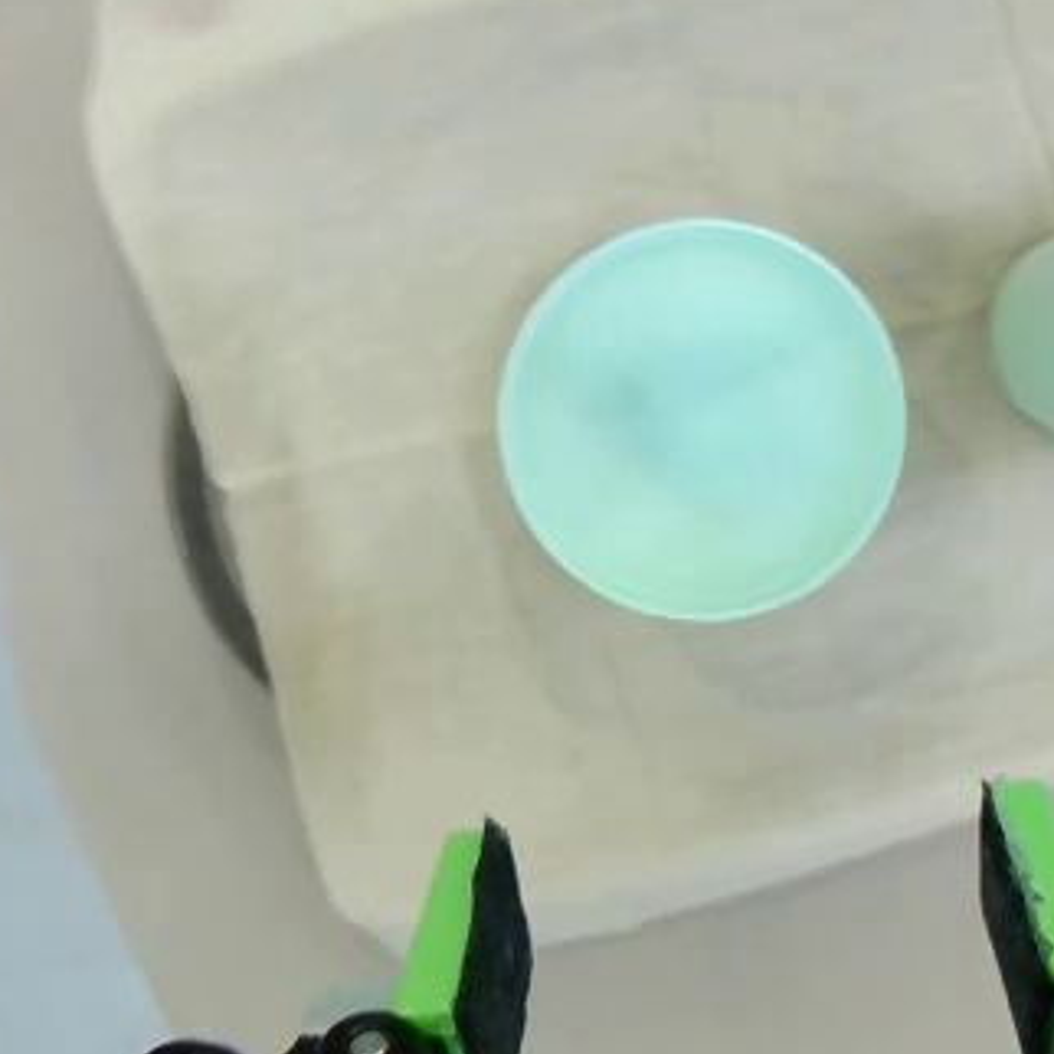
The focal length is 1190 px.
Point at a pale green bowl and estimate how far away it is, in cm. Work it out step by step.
Location: (705, 384)
Edge pixels: (499, 420), (905, 420)
Span in the image = 905 - 499 = 406 px
True span: about 12.9 cm
Depth = focal length * true span / span in the image = 1190 * 12.9 / 406 = 37.8 cm
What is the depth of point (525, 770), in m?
0.407
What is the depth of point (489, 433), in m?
0.393
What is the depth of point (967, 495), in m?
0.415
